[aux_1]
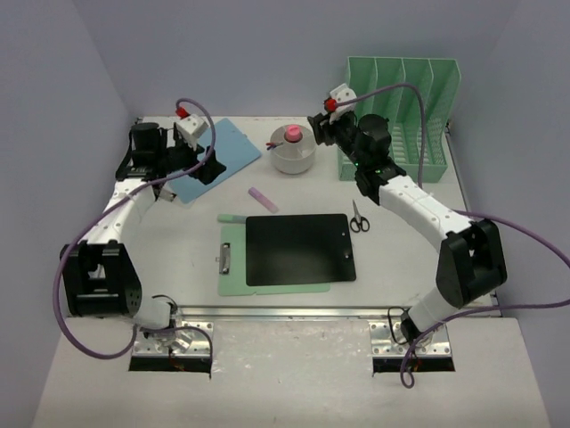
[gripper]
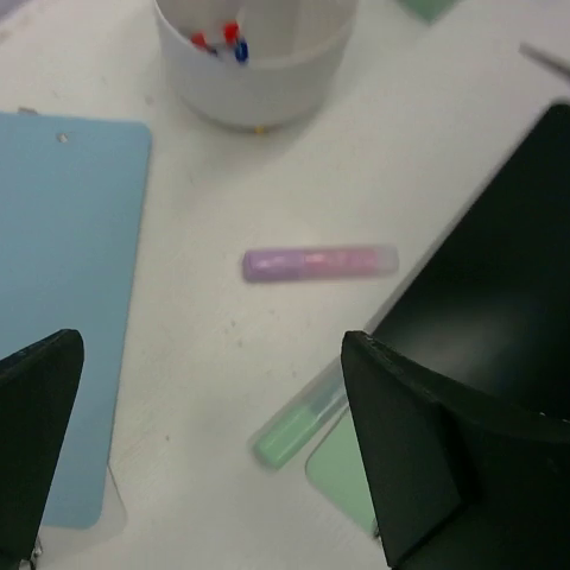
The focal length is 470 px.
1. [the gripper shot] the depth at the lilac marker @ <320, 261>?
around 35.5cm
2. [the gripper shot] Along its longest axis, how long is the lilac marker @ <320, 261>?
around 12.2cm
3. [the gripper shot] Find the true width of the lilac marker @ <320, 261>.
around 2.5cm
